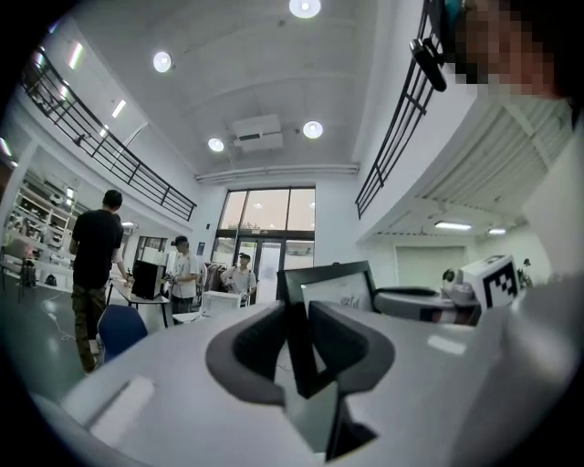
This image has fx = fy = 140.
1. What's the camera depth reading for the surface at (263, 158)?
5.13 m
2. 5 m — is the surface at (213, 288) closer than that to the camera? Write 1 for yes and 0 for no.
1
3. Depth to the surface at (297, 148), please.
4.69 m
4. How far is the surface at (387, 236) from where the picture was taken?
3.76 m
